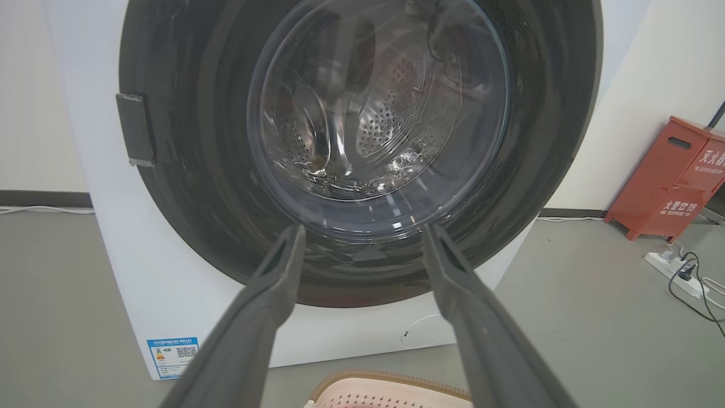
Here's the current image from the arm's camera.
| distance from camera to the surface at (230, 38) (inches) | 9.3 |
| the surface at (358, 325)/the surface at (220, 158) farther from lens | surface at (358, 325) |
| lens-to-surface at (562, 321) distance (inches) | 28.5 |
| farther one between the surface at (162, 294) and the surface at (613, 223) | surface at (613, 223) |
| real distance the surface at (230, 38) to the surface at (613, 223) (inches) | 58.7 |
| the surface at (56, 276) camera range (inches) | 23.3 |
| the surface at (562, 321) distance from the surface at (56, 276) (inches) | 45.4 |
